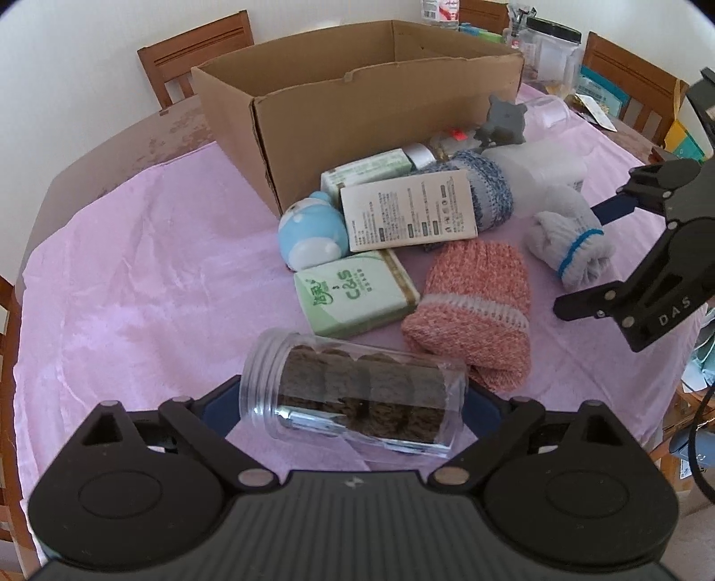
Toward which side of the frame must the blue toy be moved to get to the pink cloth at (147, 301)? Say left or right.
left
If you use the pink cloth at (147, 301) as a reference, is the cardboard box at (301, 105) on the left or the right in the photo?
right
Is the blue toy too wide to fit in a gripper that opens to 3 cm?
yes
